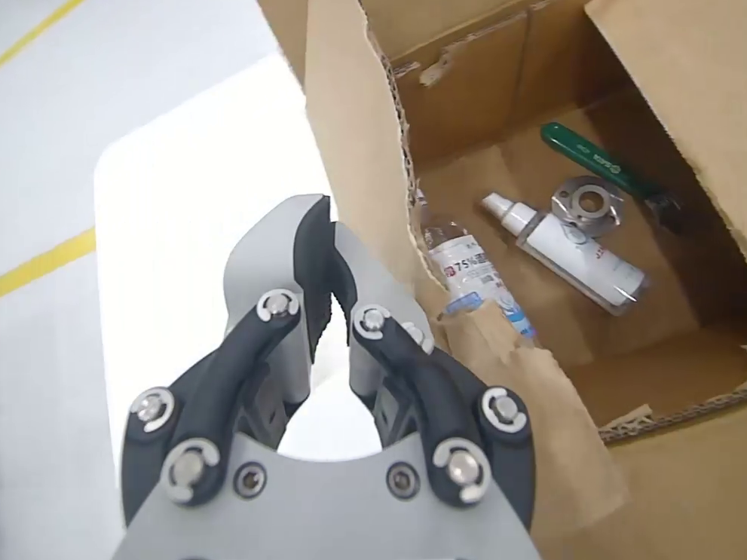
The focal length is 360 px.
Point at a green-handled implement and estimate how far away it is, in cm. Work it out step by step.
Location: (557, 136)
Endpoints: (546, 124), (681, 221)
Size in pixels = sqrt((681 - 546)^2 + (221 - 124)^2) = 166 px
Real size ≈ 13.7 cm
Depth = focal length * real size / size in pixels = 360 * 13.7 / 166 = 29.7 cm
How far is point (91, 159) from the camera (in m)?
1.50
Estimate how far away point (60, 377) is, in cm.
127.2
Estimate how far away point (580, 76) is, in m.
0.29
